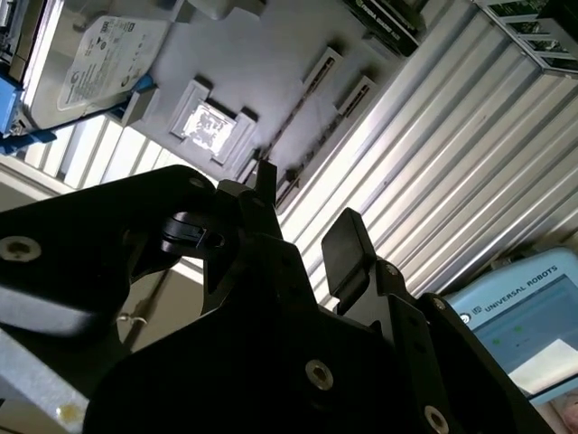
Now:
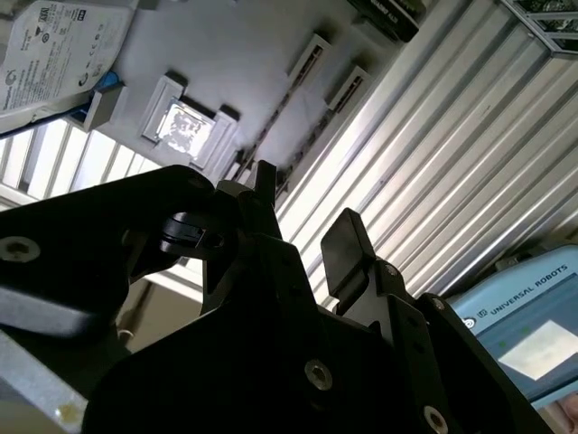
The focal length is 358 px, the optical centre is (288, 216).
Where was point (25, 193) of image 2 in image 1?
[62, 181]
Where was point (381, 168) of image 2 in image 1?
[385, 170]
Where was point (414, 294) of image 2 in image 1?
[413, 292]
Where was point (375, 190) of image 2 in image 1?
[378, 190]
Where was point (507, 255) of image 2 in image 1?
[502, 256]
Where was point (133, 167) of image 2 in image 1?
[159, 161]
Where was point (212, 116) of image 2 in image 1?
[234, 116]
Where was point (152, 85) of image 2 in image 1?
[182, 88]
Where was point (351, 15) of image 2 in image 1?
[361, 32]
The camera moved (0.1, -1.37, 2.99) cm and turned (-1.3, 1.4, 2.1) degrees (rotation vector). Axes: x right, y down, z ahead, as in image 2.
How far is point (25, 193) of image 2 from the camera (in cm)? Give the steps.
Match in image 1: (62, 181)
Lens distortion: small
Without the rotation = (62, 181) rotated by (1.3, -1.4, -2.1) degrees = (48, 181)
Parallax in x = 48 - 25 = 23 px
Pixels from centre = 48 - 288 = -240 px
Depth = (focal length * move right - pixels from centre * move ahead) / parallax = (358 * 0.1 - (-240) * 2.99) / 23 = (35.8 - (-717.6)) / 23 = 753.4 / 23 = 32.8 cm
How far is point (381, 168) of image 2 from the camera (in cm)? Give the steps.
Match in image 1: (385, 170)
Lens distortion: small
Without the rotation = (385, 170) rotated by (1.3, -1.4, -2.1) degrees = (374, 159)
Parallax in y = 159 - 168 = -9 px, too small to triangulate
Depth ≈ 31.8 cm
